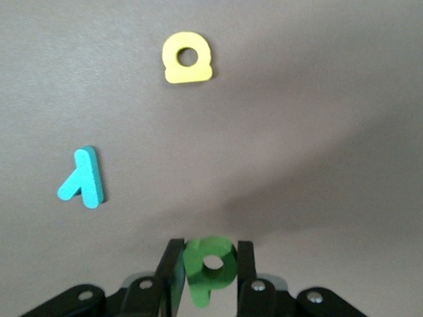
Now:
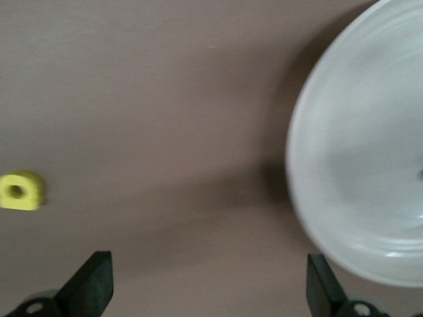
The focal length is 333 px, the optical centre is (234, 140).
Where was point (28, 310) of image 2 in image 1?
on the gripper
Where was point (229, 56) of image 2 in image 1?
out of view
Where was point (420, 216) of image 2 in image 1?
out of view
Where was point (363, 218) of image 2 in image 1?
out of view
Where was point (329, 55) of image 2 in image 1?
out of view
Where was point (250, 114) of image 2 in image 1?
out of view
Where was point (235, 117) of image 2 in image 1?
out of view
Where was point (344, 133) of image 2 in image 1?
out of view
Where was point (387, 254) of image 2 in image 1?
out of view
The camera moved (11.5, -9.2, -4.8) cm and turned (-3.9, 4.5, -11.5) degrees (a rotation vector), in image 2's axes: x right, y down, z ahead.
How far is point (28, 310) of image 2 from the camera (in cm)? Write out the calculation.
Same point in image 1: it moves with the camera, so can't triangulate
Depth ≈ 10.0 cm
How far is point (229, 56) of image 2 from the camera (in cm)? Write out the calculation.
Same point in image 1: out of view, so can't triangulate
Depth ≈ 20.0 cm
